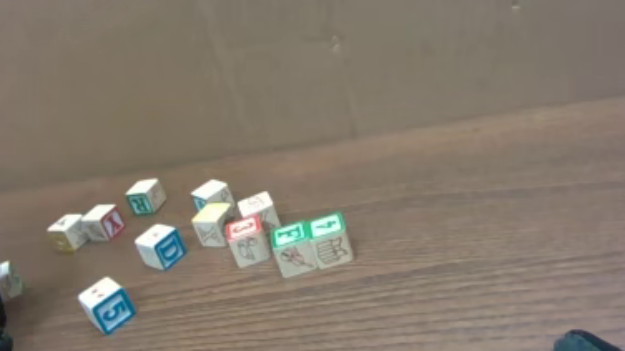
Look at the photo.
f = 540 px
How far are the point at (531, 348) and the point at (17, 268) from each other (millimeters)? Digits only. 540
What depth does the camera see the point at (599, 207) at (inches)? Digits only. 16.1
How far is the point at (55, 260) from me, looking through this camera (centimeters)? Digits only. 59.3
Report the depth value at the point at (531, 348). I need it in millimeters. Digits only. 317
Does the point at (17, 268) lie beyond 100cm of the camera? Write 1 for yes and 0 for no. 0
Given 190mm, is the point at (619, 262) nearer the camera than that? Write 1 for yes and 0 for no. 0
